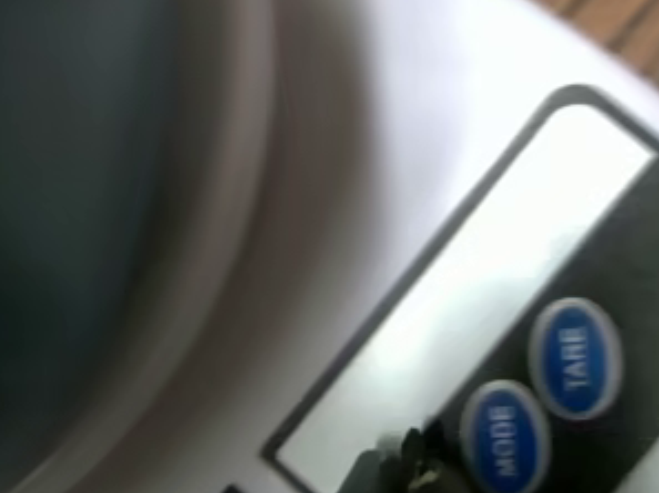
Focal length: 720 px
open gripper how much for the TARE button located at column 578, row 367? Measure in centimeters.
1.1 centimeters.
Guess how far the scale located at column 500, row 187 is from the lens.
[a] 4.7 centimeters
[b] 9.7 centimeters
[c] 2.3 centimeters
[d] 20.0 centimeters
b
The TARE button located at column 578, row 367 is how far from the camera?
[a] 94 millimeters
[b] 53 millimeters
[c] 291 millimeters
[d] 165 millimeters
a
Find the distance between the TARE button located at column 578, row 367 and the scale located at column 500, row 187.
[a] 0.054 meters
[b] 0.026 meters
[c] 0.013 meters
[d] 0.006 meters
b
